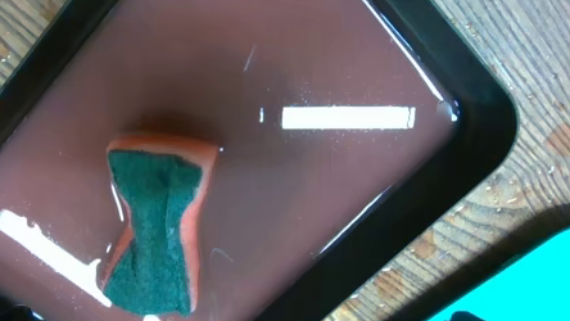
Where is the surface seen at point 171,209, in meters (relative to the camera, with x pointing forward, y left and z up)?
(0.197, 0.055, -0.024)

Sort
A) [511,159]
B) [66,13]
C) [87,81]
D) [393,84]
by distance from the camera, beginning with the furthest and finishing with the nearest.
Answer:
[511,159] > [393,84] > [87,81] > [66,13]

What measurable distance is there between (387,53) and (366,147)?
0.049 metres

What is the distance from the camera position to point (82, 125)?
0.204 meters

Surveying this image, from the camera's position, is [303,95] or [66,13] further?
[303,95]

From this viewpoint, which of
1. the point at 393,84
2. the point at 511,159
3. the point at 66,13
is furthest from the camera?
the point at 511,159

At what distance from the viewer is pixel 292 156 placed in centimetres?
22.8

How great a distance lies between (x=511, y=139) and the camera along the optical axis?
0.200 metres

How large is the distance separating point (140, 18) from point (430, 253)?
0.212 metres

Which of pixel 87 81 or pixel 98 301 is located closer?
pixel 87 81

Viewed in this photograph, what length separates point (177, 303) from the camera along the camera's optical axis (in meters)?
0.215

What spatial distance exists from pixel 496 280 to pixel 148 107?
23.2 cm

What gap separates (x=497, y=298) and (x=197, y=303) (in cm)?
19.1

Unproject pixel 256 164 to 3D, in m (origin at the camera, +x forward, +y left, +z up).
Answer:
(0.226, 0.016, -0.003)

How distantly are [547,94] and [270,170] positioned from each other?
158 millimetres

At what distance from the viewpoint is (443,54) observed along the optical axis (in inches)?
8.16

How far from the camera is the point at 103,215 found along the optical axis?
21.9 cm

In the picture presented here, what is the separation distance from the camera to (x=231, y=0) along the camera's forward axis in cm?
20.1

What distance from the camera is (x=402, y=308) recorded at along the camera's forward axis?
272 mm

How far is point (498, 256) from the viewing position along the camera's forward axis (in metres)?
0.271

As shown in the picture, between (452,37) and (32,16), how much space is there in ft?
0.634

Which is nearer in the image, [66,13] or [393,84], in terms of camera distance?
[66,13]

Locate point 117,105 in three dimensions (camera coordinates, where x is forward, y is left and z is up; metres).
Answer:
(0.205, 0.085, 0.028)
